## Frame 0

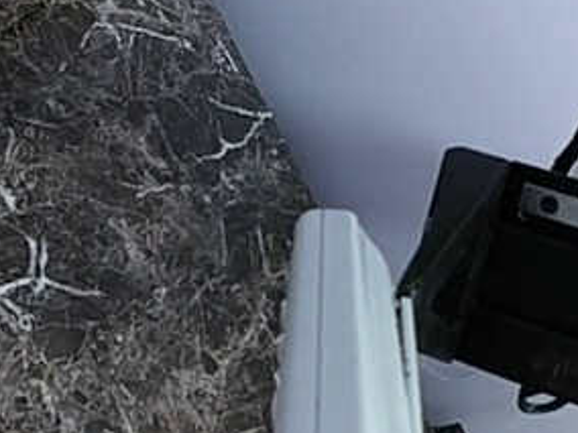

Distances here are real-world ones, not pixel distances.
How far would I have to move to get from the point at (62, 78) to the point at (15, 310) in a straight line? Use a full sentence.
The straight-line distance between the point at (62, 78) and the point at (15, 310) is 17.7 cm.
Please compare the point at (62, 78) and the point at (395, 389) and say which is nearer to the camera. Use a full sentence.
The nearer to the camera, of the point at (62, 78) and the point at (395, 389), is the point at (395, 389).
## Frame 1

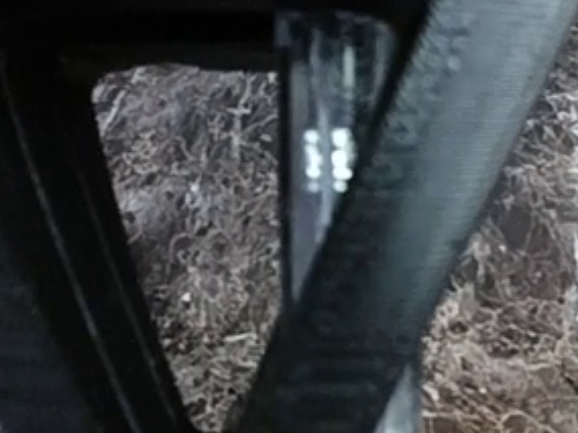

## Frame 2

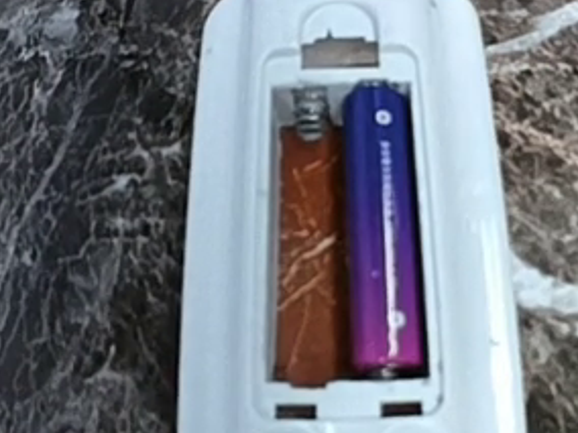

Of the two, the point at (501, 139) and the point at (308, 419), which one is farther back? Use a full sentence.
Given the point at (501, 139) and the point at (308, 419), the farther one from the lens is the point at (501, 139).
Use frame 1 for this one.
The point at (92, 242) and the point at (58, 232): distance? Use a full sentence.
The vector from the point at (92, 242) to the point at (58, 232) has a length of 0.7 cm.
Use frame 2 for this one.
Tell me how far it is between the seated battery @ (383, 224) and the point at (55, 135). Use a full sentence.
The distance from the seated battery @ (383, 224) to the point at (55, 135) is 8.4 cm.
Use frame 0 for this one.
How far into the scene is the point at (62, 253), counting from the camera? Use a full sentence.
The distance between the lens and the point at (62, 253) is 37.8 cm.
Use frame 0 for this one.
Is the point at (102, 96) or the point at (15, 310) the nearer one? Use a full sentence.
Comparing the point at (102, 96) and the point at (15, 310), the smaller distance from the camera belongs to the point at (15, 310).
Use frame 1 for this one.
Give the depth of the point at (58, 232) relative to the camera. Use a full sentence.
The distance from the camera to the point at (58, 232) is 5.9 cm.
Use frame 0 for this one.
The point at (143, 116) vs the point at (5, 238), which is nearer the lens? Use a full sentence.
When the point at (143, 116) and the point at (5, 238) are compared by distance to the camera, the closer is the point at (5, 238).
